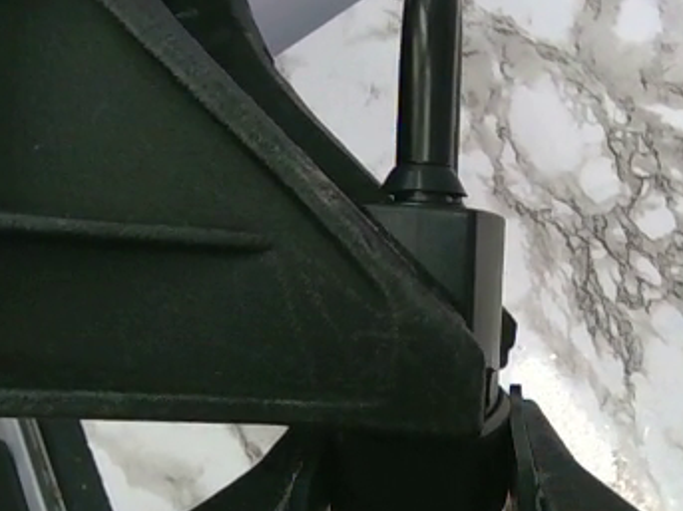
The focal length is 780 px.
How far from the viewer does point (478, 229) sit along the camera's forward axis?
110mm

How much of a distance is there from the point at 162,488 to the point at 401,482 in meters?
0.389

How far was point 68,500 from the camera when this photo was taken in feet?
1.623

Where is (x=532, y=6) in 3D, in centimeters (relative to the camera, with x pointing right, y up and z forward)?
(13.3, 17.3, 54.3)

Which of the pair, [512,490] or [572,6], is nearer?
[512,490]

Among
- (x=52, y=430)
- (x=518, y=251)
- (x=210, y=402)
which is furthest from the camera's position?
(x=52, y=430)

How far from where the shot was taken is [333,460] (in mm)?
122

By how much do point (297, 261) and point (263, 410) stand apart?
0.020 meters

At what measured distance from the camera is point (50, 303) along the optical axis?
10.9 centimetres

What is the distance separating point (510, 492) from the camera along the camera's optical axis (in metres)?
0.122

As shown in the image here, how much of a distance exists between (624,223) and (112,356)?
0.384 meters

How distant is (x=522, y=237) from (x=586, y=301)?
0.189ft

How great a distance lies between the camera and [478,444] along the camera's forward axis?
11.3 cm

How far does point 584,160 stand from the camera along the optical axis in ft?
1.540

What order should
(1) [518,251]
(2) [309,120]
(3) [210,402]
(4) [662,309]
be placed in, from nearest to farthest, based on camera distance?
1. (3) [210,402]
2. (2) [309,120]
3. (4) [662,309]
4. (1) [518,251]

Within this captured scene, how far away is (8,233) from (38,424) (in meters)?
0.465

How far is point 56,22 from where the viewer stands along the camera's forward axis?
11.1 cm

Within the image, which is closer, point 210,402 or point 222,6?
point 210,402

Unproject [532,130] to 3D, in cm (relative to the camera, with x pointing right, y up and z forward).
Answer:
(12.2, 8.0, 49.4)

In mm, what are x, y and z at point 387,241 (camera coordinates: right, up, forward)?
(7, 2, 109)

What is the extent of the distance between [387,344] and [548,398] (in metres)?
0.327

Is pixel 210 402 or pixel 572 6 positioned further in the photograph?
pixel 572 6

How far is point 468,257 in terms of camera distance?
0.358 ft
